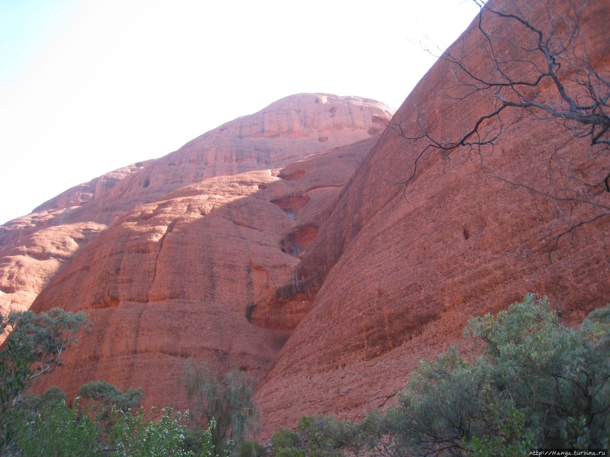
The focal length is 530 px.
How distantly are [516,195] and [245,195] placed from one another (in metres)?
25.4

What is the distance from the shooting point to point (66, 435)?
950 cm

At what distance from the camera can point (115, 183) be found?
69250 mm

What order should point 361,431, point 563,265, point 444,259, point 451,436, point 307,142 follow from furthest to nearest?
point 307,142 > point 444,259 > point 563,265 > point 361,431 > point 451,436

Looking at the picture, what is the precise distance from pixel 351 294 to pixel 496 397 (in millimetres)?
13006

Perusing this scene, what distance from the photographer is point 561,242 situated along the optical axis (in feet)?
50.8

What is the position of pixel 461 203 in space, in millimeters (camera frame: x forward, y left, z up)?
(19406, -5770, 905)

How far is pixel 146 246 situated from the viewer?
31953 millimetres

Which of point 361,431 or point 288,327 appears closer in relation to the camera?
point 361,431

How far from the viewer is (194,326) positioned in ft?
90.3

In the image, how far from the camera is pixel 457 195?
19.8 metres

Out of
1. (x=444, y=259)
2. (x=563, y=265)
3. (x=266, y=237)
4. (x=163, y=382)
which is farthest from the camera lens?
(x=266, y=237)

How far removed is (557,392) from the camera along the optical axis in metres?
7.71

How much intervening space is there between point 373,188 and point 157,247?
13930 mm

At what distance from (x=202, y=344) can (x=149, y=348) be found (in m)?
2.60

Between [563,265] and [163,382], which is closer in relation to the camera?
[563,265]

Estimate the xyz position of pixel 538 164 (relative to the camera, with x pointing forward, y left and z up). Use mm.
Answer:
(17828, -7915, 2170)

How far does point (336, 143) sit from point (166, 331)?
140ft

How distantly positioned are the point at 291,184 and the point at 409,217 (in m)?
24.9

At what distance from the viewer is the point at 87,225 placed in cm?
4975

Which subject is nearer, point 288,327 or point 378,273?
point 378,273

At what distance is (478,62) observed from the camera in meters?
23.8

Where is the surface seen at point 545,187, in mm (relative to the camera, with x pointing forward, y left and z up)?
(17000, -7778, 1331)
